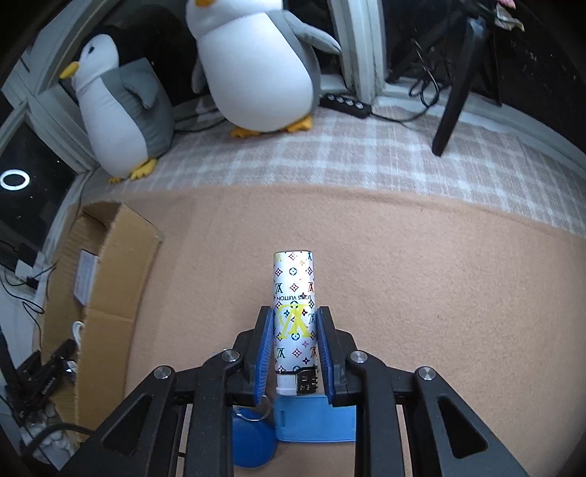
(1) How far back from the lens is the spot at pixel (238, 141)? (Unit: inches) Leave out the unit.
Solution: 10.1
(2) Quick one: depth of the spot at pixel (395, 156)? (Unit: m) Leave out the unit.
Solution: 0.192
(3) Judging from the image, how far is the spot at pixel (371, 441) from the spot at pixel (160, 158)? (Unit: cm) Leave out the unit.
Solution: 41.3
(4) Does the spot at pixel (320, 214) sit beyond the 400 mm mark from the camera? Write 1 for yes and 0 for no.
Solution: 0
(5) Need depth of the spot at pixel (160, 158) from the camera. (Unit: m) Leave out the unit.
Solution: 0.303
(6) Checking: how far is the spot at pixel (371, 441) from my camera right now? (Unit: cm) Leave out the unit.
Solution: 3.9
